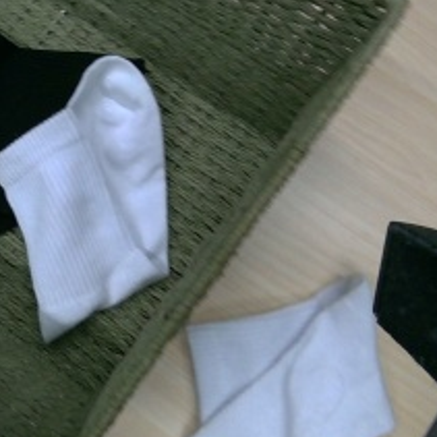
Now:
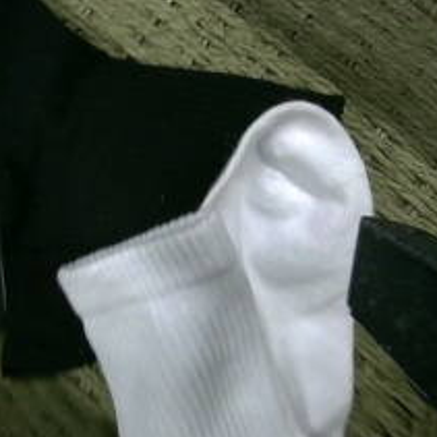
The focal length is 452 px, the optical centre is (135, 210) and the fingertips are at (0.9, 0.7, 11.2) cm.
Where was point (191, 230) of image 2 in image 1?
[59, 119]
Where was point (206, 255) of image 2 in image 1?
[67, 130]
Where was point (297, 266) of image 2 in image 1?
[127, 151]
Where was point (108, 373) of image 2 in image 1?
[20, 217]
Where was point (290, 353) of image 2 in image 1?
[130, 206]
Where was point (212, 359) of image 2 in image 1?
[77, 196]
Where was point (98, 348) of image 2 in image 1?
[14, 205]
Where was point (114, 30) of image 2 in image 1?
[24, 37]
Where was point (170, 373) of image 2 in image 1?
[53, 205]
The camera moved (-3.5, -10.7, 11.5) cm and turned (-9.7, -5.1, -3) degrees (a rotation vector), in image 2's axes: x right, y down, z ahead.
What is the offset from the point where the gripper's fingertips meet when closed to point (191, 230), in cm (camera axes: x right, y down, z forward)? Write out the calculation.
In image 1: (59, 119)
Lens distortion: small
With the camera's turn undone = (59, 119) rotated by (9.7, 5.1, 3) degrees = (104, 34)
Disparity in y = 34 - 230 = -196 px
Pixels from centre = 34 - 210 = -176 px
Depth = (focal length × move down - pixels from centre × move ahead) / disparity = (452 × (-10.7) - (-176) × 11.5) / (-196) = (-4836.4 - (-2024)) / (-196) = -2812.4 / (-196) = 14.3 cm
Right of the camera = (x - centre x) × depth / focal length = (191 - 135) × 14.3 / 452 = 1.8 cm
Down from the camera = (y - centre y) × depth / focal length = (230 - 210) × 14.3 / 452 = 0.6 cm
From the fingertips = (right, down, depth) - fingertips = (1.8, 0.6, 14.3) - (0.9, 0.7, 11.2) = (0.9, -0.1, 3.1) cm
Is that point where the fingertips would close? no
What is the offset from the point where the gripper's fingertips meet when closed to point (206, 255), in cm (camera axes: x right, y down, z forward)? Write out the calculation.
In image 1: (67, 130)
Lens distortion: small
With the camera's turn undone = (67, 130) rotated by (9.7, 5.1, 3) degrees = (112, 46)
Disparity in y = 46 - 255 = -209 px
Pixels from centre = 46 - 210 = -164 px
Depth = (focal length × move down - pixels from centre × move ahead) / disparity = (452 × (-10.7) - (-164) × 11.5) / (-209) = (-4836.4 - (-1886)) / (-209) = -2950.4 / (-209) = 14.1 cm
Right of the camera = (x - centre x) × depth / focal length = (206 - 135) × 14.1 / 452 = 2.2 cm
Down from the camera = (y - centre y) × depth / focal length = (255 - 210) × 14.1 / 452 = 1.4 cm
From the fingertips = (right, down, depth) - fingertips = (2.2, 1.4, 14.1) - (0.9, 0.7, 11.2) = (1.3, 0.7, 2.9) cm
Is that point where the fingertips would close? no
